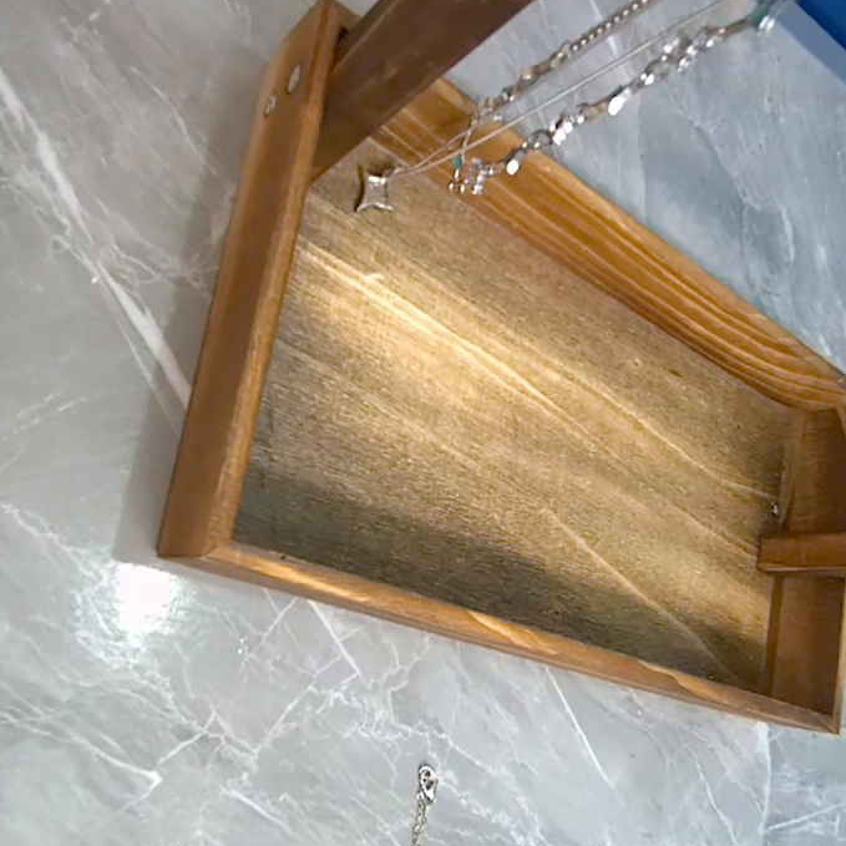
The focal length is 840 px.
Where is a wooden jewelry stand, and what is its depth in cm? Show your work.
Position in the image: (510, 441)
Edge pixels: (352, 16), (776, 722)
Span in the image = sqrt((776 - 352)**2 + (722 - 16)**2) = 824 px
True span ~ 27.9 cm
Depth = focal length * true span / span in the image = 840 * 27.9 / 824 = 28.4 cm
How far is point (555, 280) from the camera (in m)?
0.323
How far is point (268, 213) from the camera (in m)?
0.223
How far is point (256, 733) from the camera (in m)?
0.249
